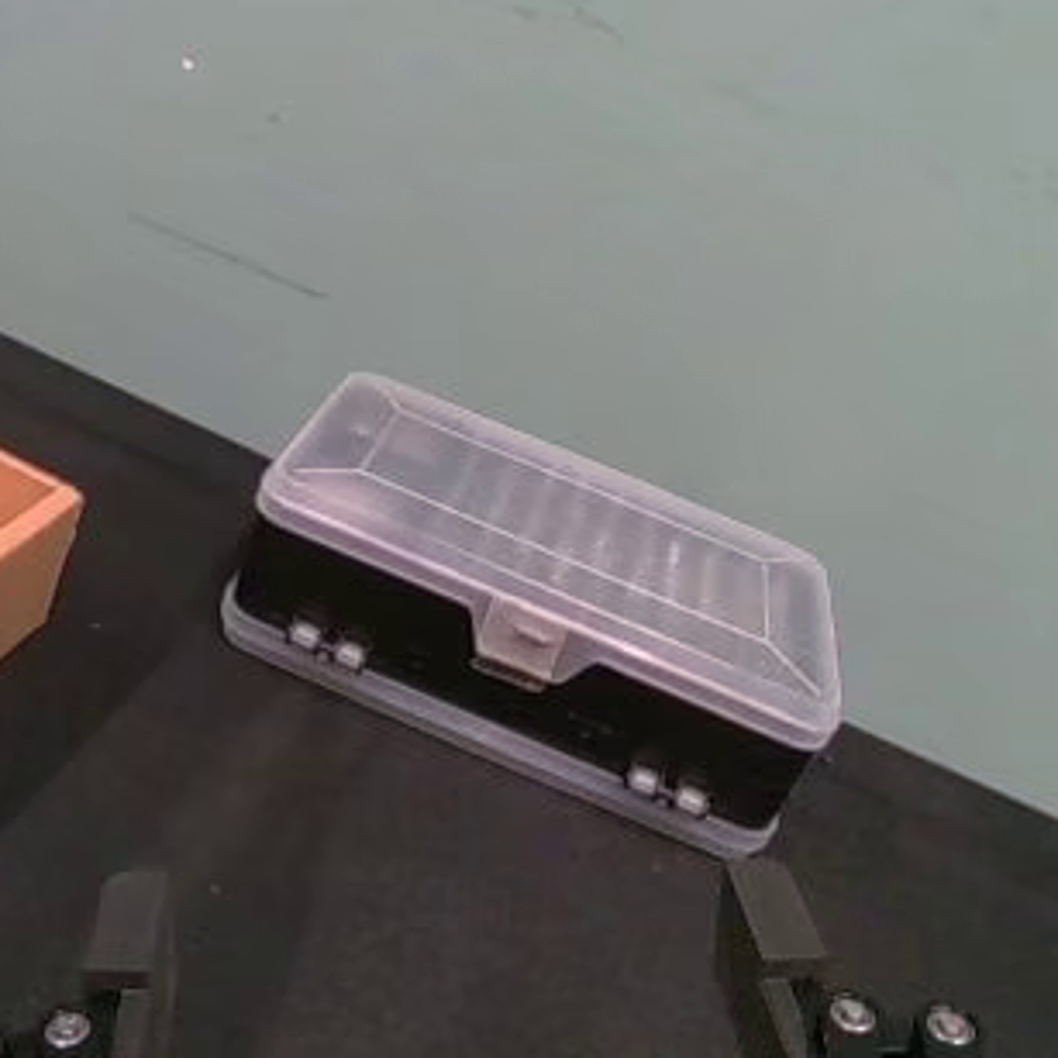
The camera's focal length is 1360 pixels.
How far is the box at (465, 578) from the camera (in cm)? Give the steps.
Actual span ~ 15.4 cm
Endpoints: (261, 492), (832, 733)
Span in the image = sqrt((832 - 261)**2 + (733 - 492)**2) = 620 px
Depth = focal length * actual span / span in the image = 1360 * 15.4 / 620 = 33.8 cm
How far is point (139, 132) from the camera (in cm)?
73.2
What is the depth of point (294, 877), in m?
0.299
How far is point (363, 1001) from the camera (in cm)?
27.6
